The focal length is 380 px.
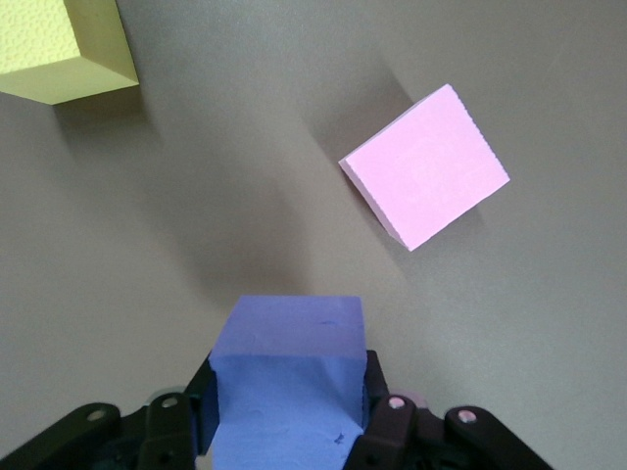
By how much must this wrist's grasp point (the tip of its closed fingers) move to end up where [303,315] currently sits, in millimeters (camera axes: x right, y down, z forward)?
(5, -29, -1)

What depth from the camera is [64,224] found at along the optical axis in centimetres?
25.7

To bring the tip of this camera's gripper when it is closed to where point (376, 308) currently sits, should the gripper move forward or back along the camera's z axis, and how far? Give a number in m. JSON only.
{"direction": "forward", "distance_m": 0.103}

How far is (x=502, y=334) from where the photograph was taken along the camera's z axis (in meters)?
0.270

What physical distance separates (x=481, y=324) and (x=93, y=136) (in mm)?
294

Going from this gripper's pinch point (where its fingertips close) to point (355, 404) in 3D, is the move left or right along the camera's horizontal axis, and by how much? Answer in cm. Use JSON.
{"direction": "right", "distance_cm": 2.4}

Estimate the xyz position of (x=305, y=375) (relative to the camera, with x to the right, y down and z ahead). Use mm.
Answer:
(-4, 49, 135)

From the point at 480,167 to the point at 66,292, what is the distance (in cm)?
28.0

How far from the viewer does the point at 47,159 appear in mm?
250

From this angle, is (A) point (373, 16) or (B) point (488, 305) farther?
(B) point (488, 305)

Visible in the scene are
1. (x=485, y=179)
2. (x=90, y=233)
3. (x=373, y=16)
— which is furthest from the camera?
(x=90, y=233)

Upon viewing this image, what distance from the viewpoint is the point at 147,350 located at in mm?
273

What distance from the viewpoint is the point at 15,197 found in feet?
0.834

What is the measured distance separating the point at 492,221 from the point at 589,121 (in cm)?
8.8

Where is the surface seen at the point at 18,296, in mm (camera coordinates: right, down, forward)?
(-211, 40, 266)

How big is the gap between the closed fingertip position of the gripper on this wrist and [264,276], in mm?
108

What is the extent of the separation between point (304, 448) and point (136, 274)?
0.180 metres

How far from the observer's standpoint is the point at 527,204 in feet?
0.834

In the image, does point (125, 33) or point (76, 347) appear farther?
point (76, 347)

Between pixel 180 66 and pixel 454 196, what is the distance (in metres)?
0.186

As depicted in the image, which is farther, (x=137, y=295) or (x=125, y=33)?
(x=137, y=295)

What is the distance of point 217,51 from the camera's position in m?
0.239

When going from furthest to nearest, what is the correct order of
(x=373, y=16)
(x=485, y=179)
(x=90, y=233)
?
(x=90, y=233)
(x=373, y=16)
(x=485, y=179)

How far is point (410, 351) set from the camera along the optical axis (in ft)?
0.893

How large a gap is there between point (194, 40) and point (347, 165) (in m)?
0.130

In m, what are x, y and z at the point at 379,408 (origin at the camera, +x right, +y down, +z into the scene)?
(0.019, 0.051, 0.113)

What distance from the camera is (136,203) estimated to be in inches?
10.03
